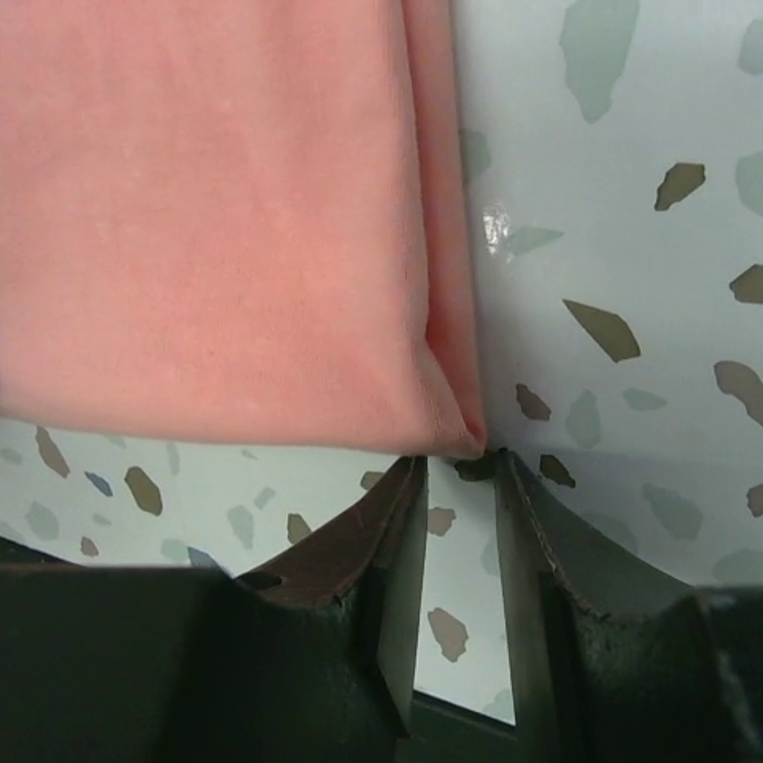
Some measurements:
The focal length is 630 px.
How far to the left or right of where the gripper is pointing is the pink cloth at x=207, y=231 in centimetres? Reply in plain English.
The side offset from the fingertips to the pink cloth works out to 5.5 cm to the left.

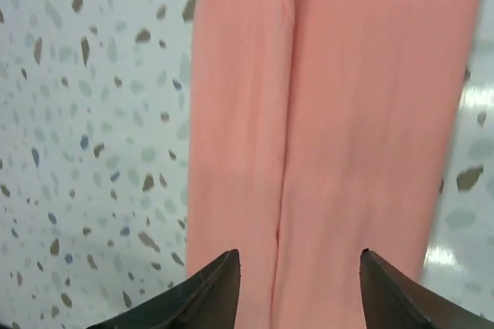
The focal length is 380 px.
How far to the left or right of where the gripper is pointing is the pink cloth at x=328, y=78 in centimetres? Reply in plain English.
The side offset from the fingertips to the pink cloth works out to 2.0 cm to the right.

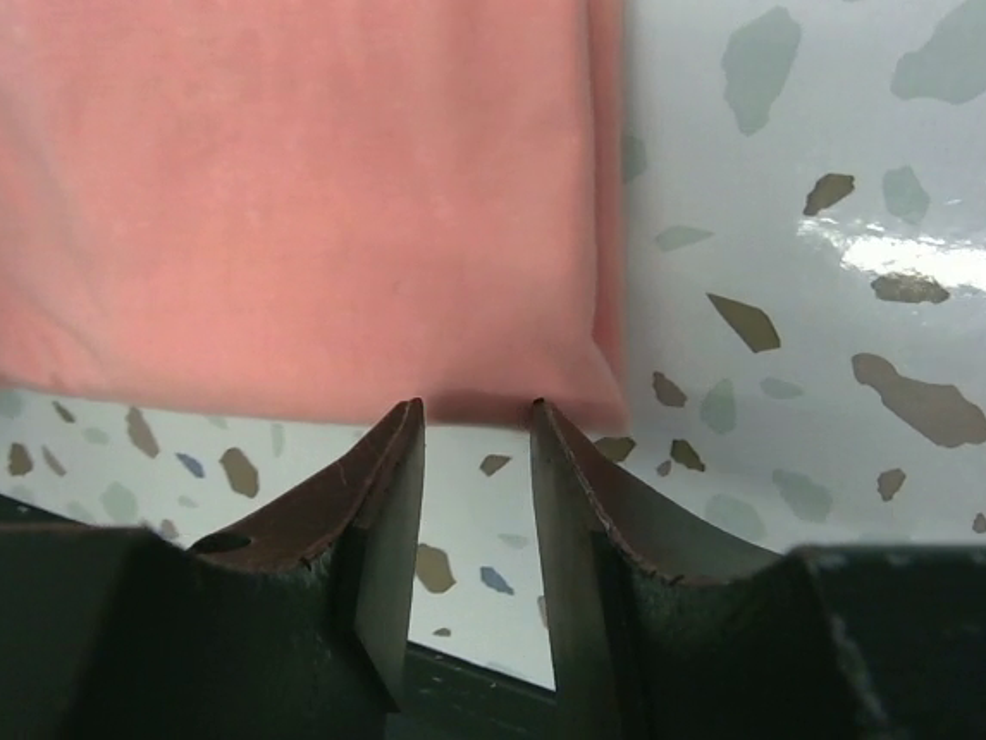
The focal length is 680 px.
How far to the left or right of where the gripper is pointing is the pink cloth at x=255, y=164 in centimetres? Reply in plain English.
The side offset from the fingertips to the pink cloth works out to 5.2 cm to the left.

